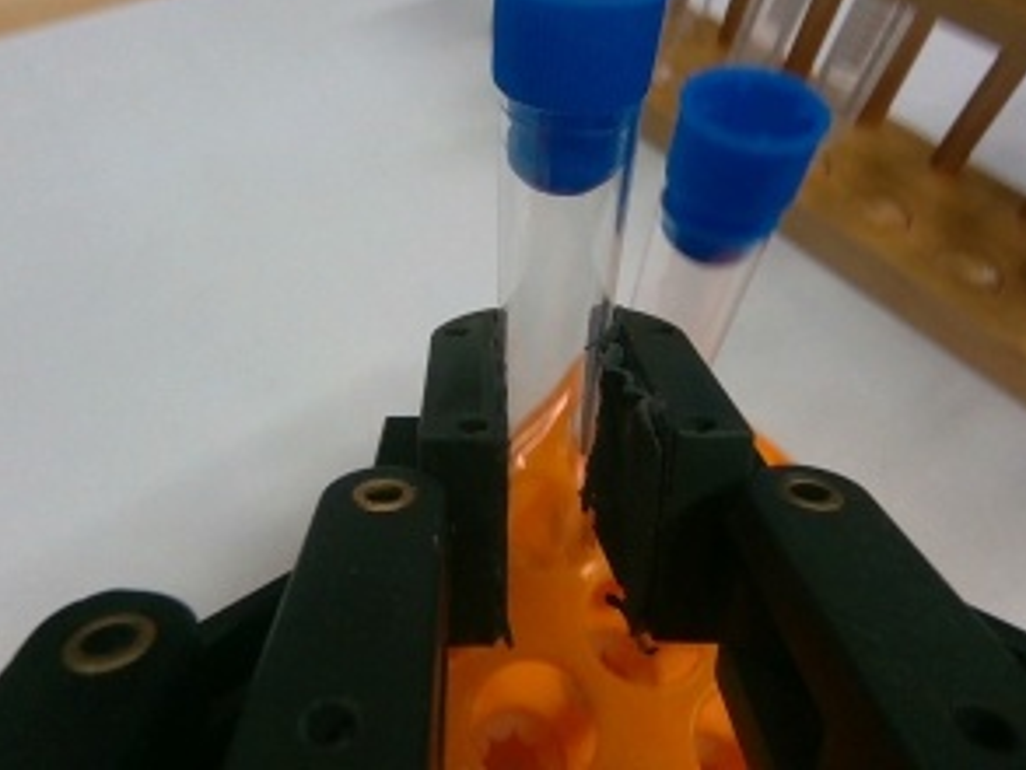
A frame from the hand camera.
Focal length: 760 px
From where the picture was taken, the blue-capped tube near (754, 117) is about 8.4 centimetres away.
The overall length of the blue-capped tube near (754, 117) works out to 3.0 centimetres.
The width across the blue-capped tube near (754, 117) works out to 1.3 centimetres.
